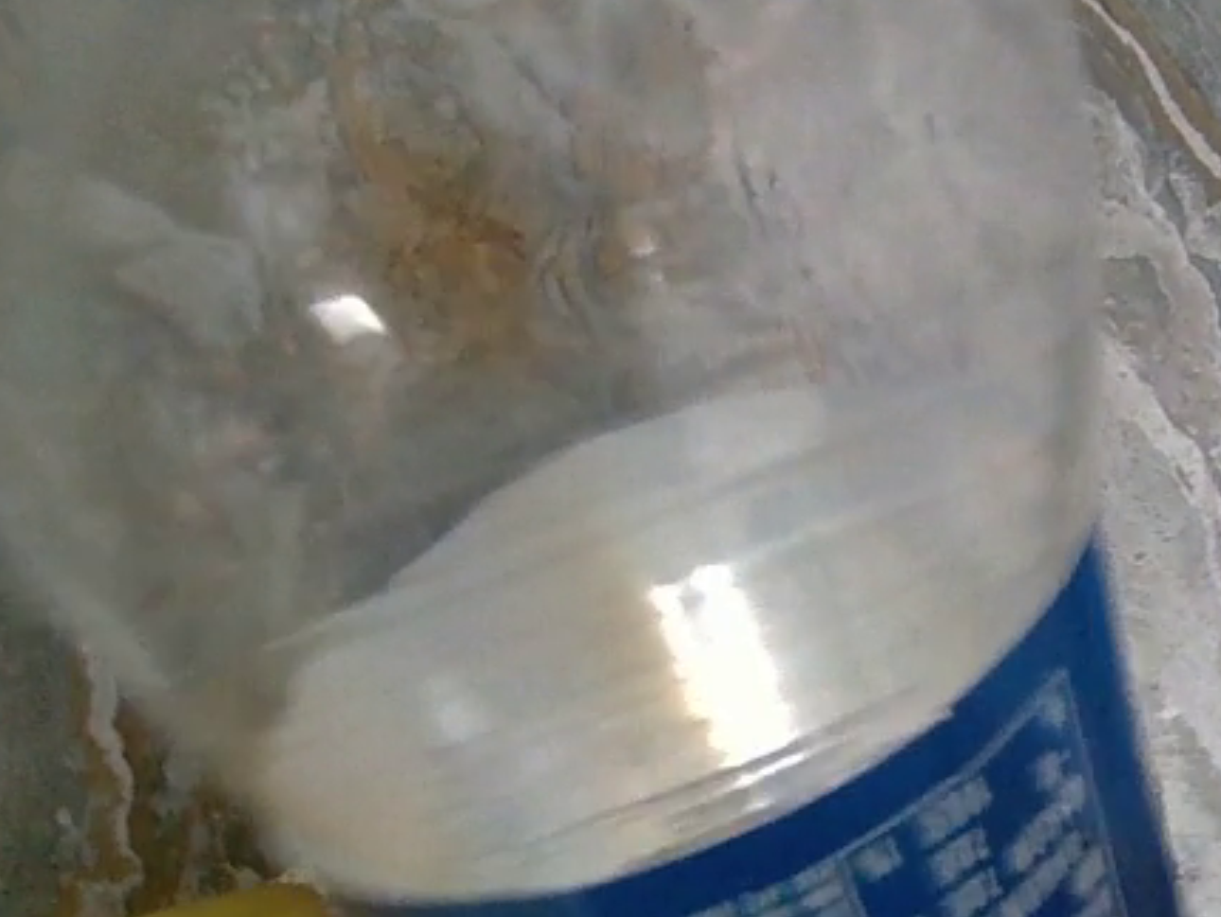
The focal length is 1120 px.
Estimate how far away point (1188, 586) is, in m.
0.15
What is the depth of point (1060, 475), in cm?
13.7
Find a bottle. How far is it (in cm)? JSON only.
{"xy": [489, 313], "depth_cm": 10.0}
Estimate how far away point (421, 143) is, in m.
0.10
